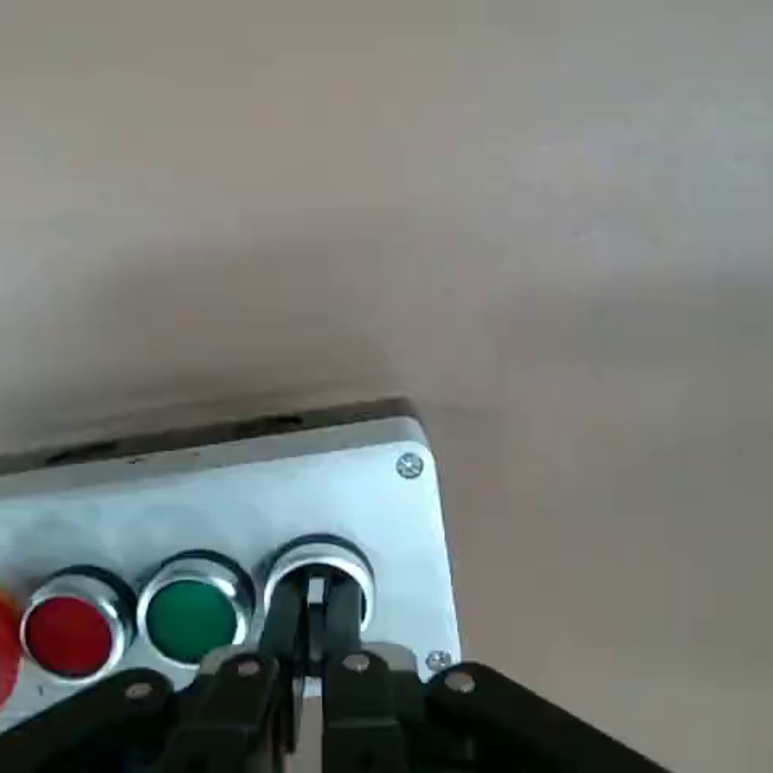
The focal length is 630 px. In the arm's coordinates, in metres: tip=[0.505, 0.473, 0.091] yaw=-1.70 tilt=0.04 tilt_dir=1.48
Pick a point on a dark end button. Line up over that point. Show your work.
Dark end button: at (318, 585)
Where the gripper would land: (341, 512)
Gap right in the image: about -0.001 m
Gap up in the image: about 0.007 m, ignoring height (the point only appears below the landing spot because of the viewpoint)
Image right, in the arm's axes = (cos(yaw), sin(yaw)) = (cos(-1.70), sin(-1.70)) = (-0.129, -0.992)
Image up, in the arm's axes = (-sin(yaw), cos(yaw)) = (0.992, -0.129)
Move = gap right * image right + gap up * image up = -0.001 * (-0.129, -0.992) + 0.007 * (0.992, -0.129) = (0.007, 0.000) m
New position = tip + move = (0.505, 0.473) + (0.007, 0.000) = (0.512, 0.473) m
Length of the move = sqrt(0.007^2 + 0.000^2) = 0.007 m
Already lined up (within 0.02 m)? 0.007 < 0.02, so yes
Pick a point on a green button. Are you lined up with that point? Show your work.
Green button: at (195, 612)
Where the gripper would land: (341, 512)
Gap right in the image: about -0.030 m
Gap up in the image: about 0.000 m
Image right, in the arm's axes = (cos(yaw), sin(yaw)) = (cos(-1.70), sin(-1.70)) = (-0.129, -0.992)
Image up, in the arm's axes = (-sin(yaw), cos(yaw)) = (0.992, -0.129)
Move = gap right * image right + gap up * image up = -0.030 * (-0.129, -0.992) + 0.000 * (0.992, -0.129) = (0.004, 0.030) m
New position = tip + move = (0.505, 0.473) + (0.004, 0.030) = (0.509, 0.503) m
Length of the move = sqrt(0.004^2 + 0.030^2) = 0.030 m
Lined up (within 0.02 m)? 0.030 >= 0.02, so no
